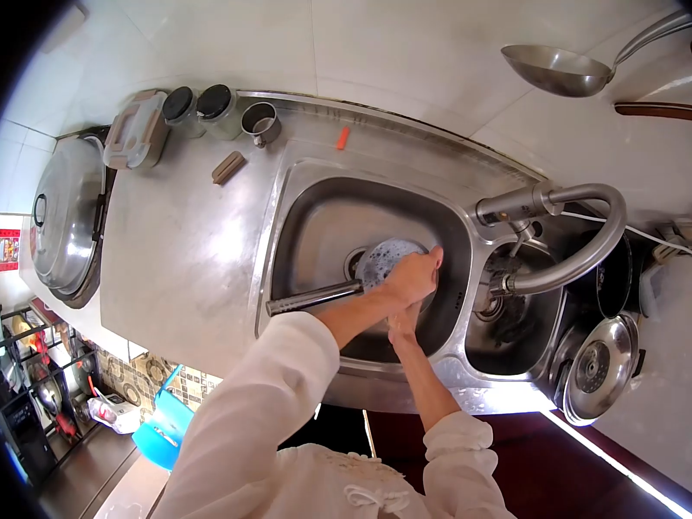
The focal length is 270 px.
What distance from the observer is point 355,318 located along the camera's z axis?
0.328 metres

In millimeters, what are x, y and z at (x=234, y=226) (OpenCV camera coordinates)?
(-221, -67, 492)

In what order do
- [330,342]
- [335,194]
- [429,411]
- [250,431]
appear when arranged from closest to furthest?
[250,431] → [330,342] → [429,411] → [335,194]

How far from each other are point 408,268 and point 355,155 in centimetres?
25.1

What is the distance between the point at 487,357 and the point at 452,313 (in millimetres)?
240

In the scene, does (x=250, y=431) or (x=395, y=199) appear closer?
(x=250, y=431)

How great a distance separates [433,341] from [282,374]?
0.432 meters

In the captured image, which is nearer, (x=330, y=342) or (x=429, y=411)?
(x=330, y=342)

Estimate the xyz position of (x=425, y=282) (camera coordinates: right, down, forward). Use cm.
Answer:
(12.5, 3.6, 40.9)

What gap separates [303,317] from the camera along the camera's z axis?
298mm

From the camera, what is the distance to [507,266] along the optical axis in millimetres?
619

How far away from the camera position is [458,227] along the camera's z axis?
1.765 feet

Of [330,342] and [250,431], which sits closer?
[250,431]

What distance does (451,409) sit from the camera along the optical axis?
1.114ft

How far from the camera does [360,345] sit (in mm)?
1007

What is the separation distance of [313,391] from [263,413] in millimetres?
64

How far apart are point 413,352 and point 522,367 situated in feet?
1.341

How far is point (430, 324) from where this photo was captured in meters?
0.618

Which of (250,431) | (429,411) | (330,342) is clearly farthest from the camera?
(429,411)

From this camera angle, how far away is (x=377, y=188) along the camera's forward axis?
0.653m

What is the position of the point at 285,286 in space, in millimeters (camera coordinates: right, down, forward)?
(-143, 62, 618)

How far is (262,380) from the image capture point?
0.216m

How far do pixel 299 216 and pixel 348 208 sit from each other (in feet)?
0.425
